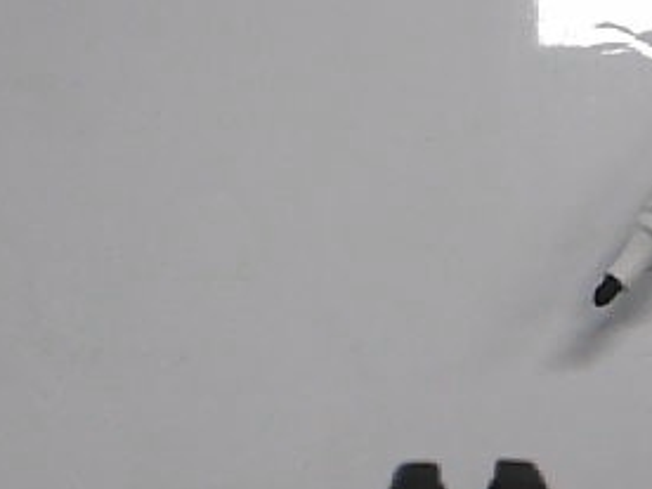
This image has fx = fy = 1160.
Operator: How far back from the lens is the spot at pixel (338,34), in cm?
Robot: Estimated at 32.4 cm.
Operator: From where this photo was taken, how far away is the spot at pixel (72,367), in cm?
Robot: Somewhere near 30.9 cm.
Operator: how far away is the spot at pixel (348,27) from the camera in this shot
Use cm.
Robot: Approximately 32.5 cm.
Operator: From where this photo was taken, how far away is the spot at pixel (499,154), in cm?
Robot: Somewhere near 30.8 cm.
Operator: What depth would a depth sensor at the camera report for the spot at pixel (43,405), in cm?
Robot: Depth: 30.7 cm.
Operator: Camera-to-spot at pixel (168,485) range, in cm?
Robot: The depth is 29.7 cm.
